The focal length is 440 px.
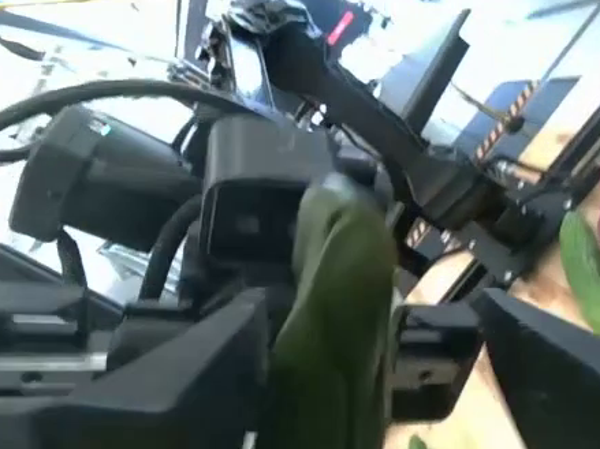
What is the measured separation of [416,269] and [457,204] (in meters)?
0.292

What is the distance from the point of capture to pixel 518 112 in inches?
93.33

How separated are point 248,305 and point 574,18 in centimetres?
306.7

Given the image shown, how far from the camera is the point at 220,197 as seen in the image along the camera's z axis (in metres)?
0.153

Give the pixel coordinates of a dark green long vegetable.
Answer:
[342, 309]

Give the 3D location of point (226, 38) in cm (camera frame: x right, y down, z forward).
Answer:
(-6.1, -15.6, 37.9)

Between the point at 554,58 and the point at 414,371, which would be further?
the point at 554,58

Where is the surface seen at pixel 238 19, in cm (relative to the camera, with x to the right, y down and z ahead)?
(-5.4, -18.6, 40.8)

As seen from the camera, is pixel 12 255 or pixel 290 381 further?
pixel 12 255

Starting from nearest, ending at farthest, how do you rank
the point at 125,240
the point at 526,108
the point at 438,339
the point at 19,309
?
the point at 19,309 < the point at 438,339 < the point at 125,240 < the point at 526,108

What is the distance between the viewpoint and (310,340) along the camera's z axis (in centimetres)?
9.1

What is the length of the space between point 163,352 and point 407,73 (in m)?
1.056

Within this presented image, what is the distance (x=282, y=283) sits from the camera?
16.5cm

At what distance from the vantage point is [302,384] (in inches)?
3.62

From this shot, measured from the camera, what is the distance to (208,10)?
41.08 inches

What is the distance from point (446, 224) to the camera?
517 mm

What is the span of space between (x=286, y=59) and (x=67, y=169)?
1.054 ft

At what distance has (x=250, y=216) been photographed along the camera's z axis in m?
0.157
